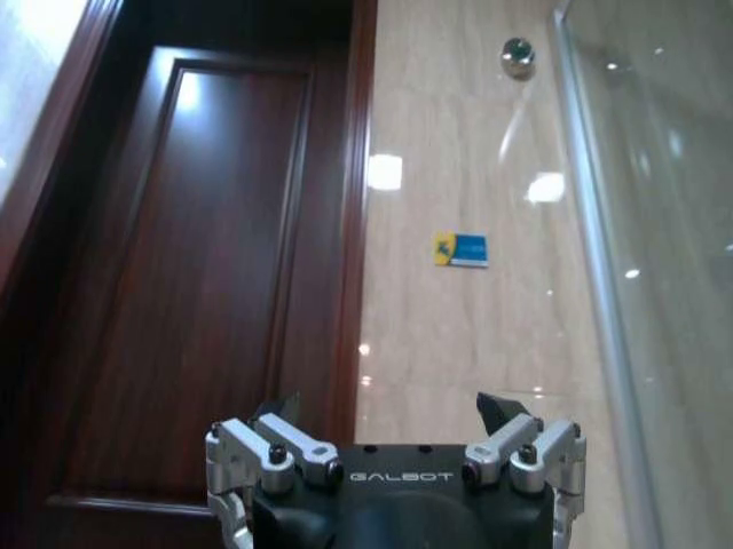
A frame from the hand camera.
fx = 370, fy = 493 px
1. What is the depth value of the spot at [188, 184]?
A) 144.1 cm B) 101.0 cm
B
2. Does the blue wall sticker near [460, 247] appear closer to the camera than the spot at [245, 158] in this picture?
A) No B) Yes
B
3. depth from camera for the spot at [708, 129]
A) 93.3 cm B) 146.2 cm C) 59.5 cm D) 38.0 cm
C
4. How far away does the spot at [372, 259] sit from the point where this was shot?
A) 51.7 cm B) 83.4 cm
B
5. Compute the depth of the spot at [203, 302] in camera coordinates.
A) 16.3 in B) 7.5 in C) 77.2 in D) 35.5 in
D
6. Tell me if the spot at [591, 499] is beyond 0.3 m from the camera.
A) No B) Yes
B
